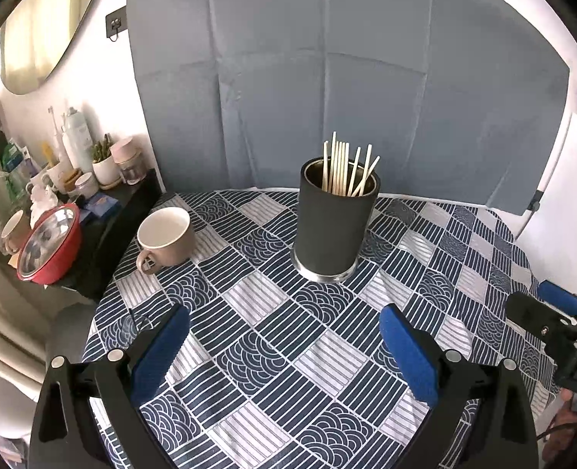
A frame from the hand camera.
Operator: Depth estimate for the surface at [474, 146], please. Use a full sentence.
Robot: Along the camera's viewing axis, the surface at [474, 146] is 41.2 cm out.
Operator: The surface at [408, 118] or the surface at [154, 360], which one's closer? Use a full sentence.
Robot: The nearer to the camera, of the surface at [154, 360] and the surface at [408, 118], is the surface at [154, 360].
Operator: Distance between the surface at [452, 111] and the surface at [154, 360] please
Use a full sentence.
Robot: Going straight from the surface at [452, 111] to the surface at [154, 360] covers 59.1 cm.
